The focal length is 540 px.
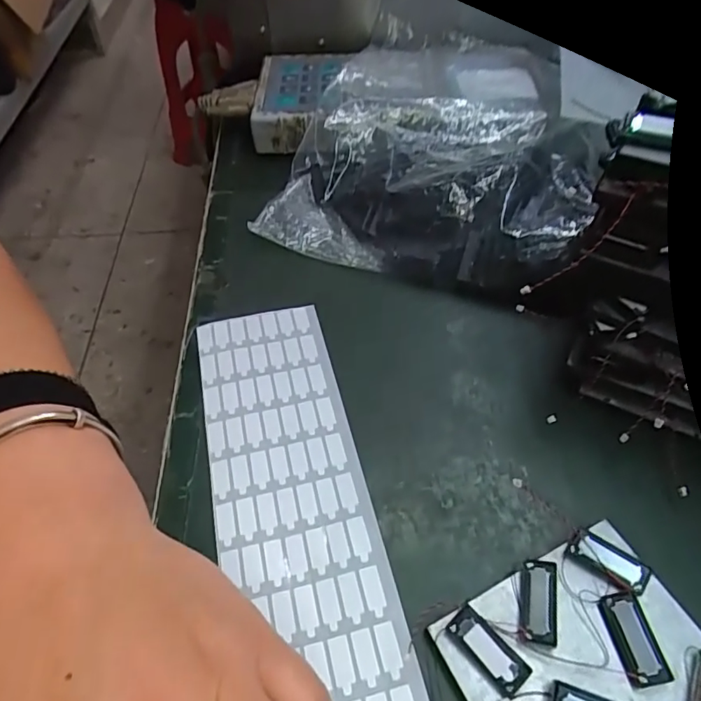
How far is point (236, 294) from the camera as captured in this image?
0.953 ft

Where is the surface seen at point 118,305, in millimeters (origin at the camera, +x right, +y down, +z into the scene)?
(-606, -118, 1404)

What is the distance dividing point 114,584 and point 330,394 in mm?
120

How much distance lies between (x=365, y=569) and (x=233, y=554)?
0.051 meters

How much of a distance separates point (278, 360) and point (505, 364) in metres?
0.115

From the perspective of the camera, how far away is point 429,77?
1.240 ft

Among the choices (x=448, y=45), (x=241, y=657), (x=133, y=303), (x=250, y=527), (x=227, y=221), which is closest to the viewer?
(x=241, y=657)

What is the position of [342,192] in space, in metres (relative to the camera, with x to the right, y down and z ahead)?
(-0.005, -0.099, 0.336)

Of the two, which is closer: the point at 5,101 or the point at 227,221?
the point at 227,221

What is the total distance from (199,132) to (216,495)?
323mm

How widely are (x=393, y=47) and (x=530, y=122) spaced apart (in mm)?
137

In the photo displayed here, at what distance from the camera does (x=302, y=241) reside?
313 mm

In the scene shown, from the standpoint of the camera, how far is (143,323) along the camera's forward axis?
1.366 meters

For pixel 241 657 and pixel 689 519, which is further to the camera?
pixel 689 519

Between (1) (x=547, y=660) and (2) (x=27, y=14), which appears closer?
(1) (x=547, y=660)

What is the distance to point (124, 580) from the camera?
0.513 ft

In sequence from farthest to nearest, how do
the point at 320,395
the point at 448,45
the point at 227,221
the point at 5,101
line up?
the point at 5,101
the point at 448,45
the point at 227,221
the point at 320,395

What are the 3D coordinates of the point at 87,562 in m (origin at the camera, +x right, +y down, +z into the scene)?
(-0.078, 0.063, 0.159)

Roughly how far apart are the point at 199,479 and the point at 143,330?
1.223 metres

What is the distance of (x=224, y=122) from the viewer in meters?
0.391

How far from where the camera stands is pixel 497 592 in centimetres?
18.8

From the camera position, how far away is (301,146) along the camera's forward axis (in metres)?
0.353

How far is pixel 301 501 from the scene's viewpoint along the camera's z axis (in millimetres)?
216
